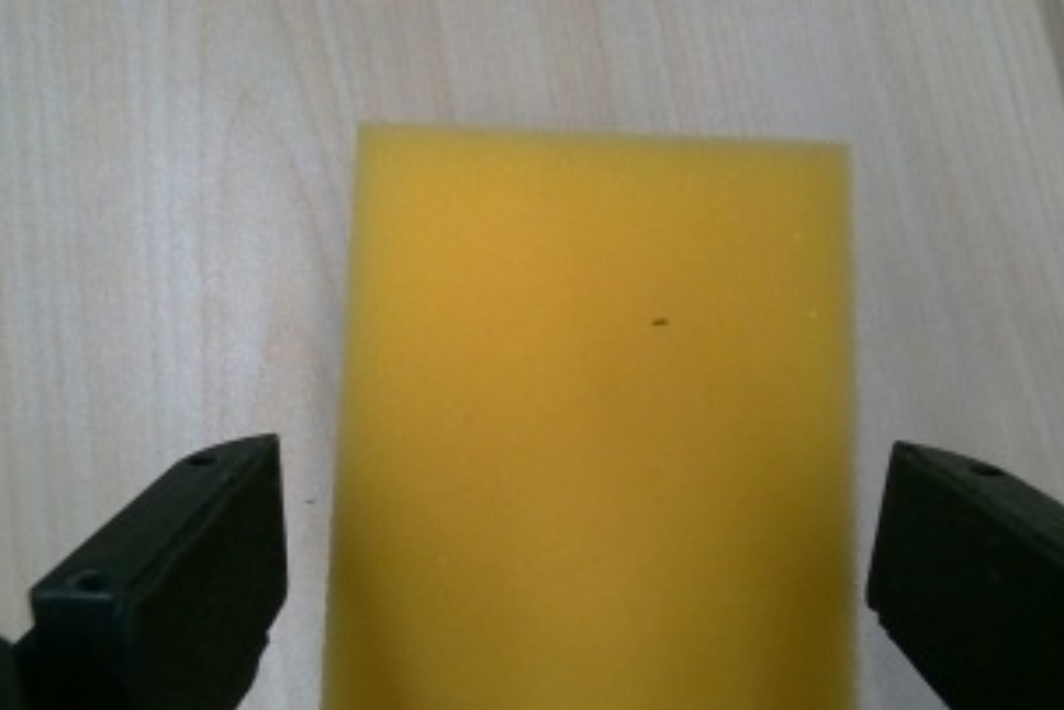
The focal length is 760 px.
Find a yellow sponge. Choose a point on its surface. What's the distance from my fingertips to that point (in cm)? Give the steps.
Where the fingertips would meet: at (562, 463), depth: about 11.2 cm
Yellow sponge: at (589, 659), depth: about 9.7 cm
Forward = object depth - fingertip depth = 9.7 - 11.2 = -1.5 cm
Right of the fingertips: about 0.2 cm
Down from the fingertips: about 2.4 cm
Distance = sqrt(forward^2 + right^2 + down^2) = sqrt((-1.5)^2 + 0.2^2 + 2.4^2) = 2.8 cm
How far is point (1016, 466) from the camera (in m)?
0.13
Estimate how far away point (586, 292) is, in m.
0.10
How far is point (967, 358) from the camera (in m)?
0.14
